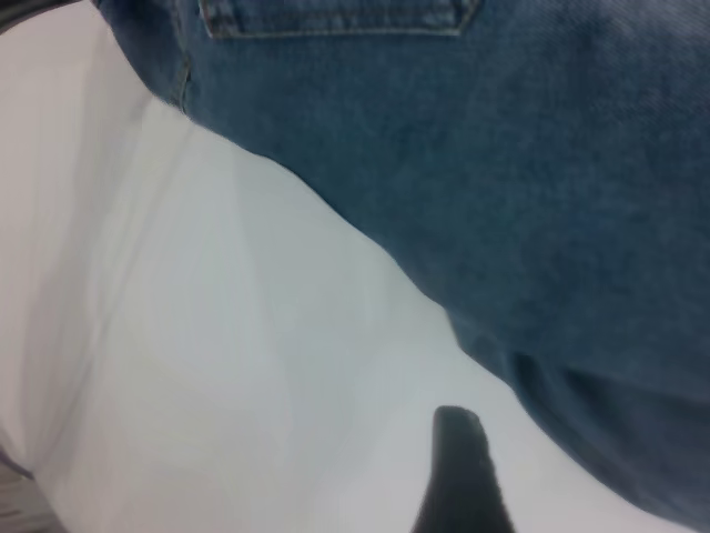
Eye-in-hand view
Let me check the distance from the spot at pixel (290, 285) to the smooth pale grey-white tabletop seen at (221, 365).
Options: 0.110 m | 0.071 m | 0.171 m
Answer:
0.071 m
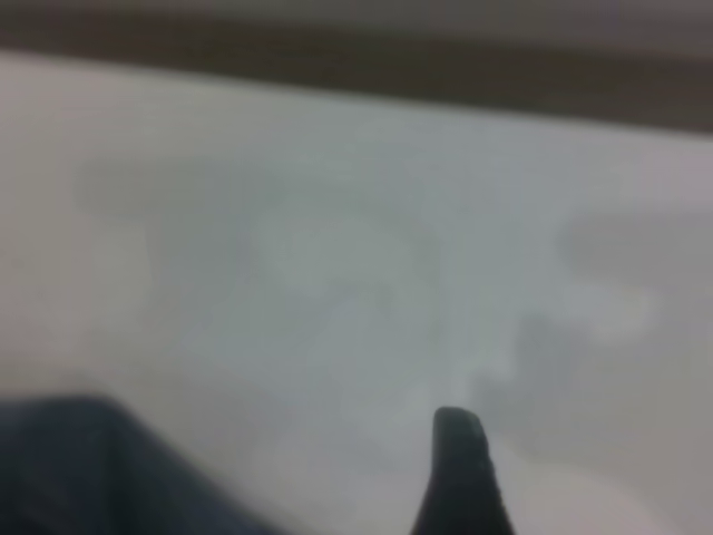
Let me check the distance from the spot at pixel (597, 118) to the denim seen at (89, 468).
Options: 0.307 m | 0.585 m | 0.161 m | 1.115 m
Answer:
0.307 m
